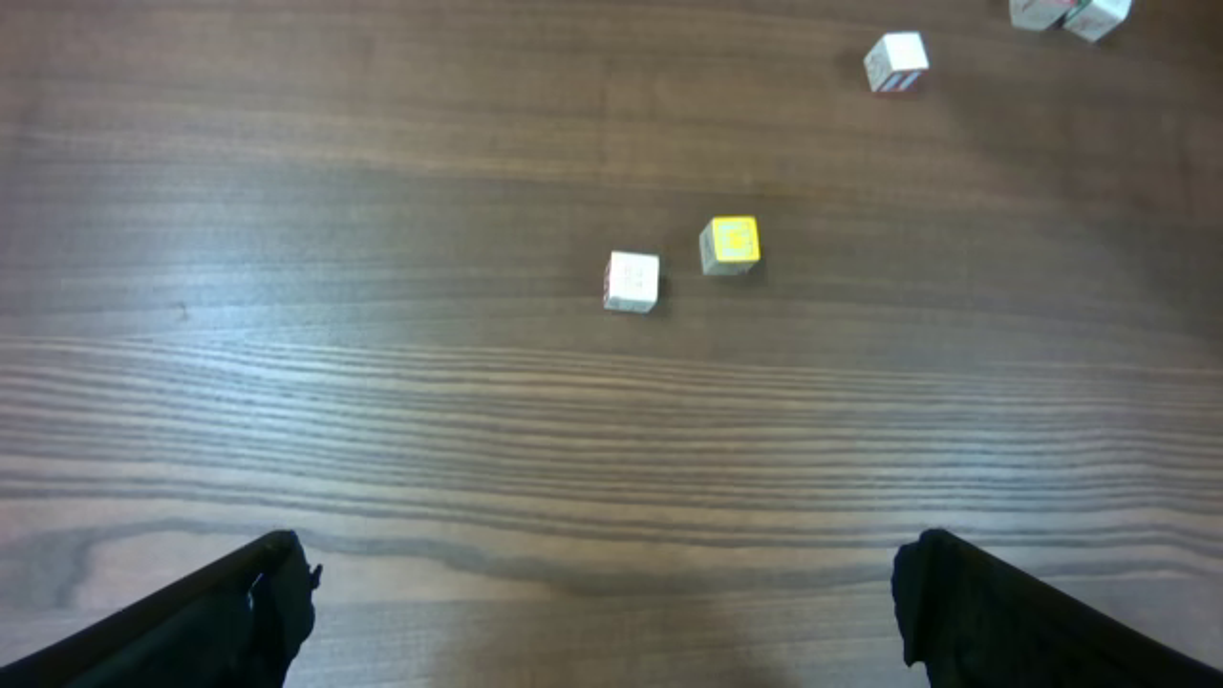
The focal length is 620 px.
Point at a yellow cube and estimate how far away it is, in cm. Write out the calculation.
Position in the image: (729, 237)
Endpoints: (700, 245), (759, 245)
Apparent size = 759 - 700 = 59 px
Physical size ≈ 3.8 cm
Depth = focal length * physical size / apparent size = 620 * 3.8 / 59 = 39.9 cm
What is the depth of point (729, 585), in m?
0.38
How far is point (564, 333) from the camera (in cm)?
40.3
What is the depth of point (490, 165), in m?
0.42
